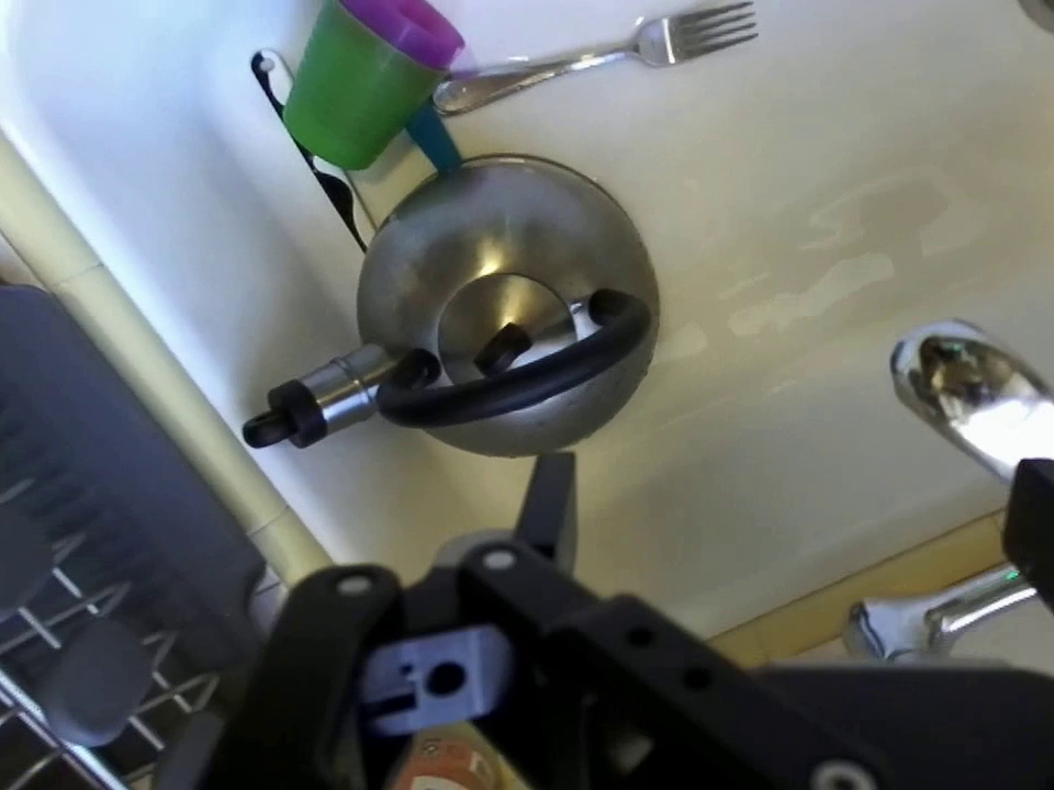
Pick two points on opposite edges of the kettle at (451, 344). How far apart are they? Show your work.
Actual size ≈ 16.0 cm
Endpoints: (448, 443), (458, 169)
Apparent size = √((458 - 448)² + (443 - 169)²) = 274 px
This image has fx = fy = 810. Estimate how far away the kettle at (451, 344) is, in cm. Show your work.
Distance from the camera = focal length × actual size / apparent size = 810 × 16.0 / 274 = 47.3 cm
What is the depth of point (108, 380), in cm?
38.4
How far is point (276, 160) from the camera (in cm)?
51.9
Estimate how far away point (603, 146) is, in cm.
53.8
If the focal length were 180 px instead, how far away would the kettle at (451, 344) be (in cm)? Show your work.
Distance from the camera = focal length × actual size / apparent size = 180 × 16.0 / 274 = 10.5 cm
